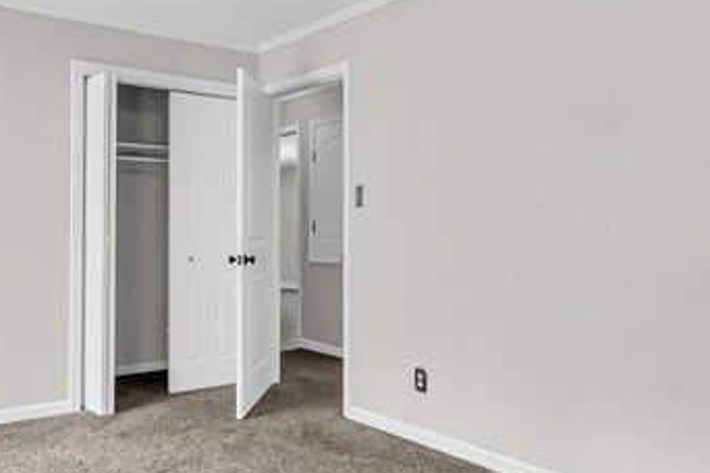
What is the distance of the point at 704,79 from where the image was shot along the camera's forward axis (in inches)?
100

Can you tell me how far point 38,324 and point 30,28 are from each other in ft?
5.65

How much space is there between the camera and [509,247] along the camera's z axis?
3.14 m

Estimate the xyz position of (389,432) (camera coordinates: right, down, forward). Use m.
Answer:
(0.16, 1.06, 3.65)

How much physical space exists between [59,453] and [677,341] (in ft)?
8.90

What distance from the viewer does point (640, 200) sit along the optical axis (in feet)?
8.91

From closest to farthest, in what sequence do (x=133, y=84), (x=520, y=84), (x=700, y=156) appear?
(x=700, y=156)
(x=520, y=84)
(x=133, y=84)

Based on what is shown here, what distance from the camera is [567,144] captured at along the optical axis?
9.63 feet

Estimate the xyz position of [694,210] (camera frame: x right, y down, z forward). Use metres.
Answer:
(1.18, -0.09, 2.57)

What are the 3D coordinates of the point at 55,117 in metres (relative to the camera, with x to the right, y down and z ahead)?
(-1.76, -0.70, 3.66)

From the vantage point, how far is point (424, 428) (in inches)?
137

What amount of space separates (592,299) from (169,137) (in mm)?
2776

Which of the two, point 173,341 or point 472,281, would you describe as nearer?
point 472,281

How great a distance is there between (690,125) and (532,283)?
0.87 meters

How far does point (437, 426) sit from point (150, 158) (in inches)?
109

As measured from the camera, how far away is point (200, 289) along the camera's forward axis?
4437 millimetres

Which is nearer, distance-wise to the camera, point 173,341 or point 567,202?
point 567,202

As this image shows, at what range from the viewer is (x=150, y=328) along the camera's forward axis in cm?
482

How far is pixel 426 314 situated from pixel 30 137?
2.42 metres

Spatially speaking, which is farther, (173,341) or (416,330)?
(173,341)

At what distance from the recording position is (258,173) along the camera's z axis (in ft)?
13.8

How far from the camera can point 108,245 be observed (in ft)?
12.2

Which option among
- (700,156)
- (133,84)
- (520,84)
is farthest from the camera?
(133,84)
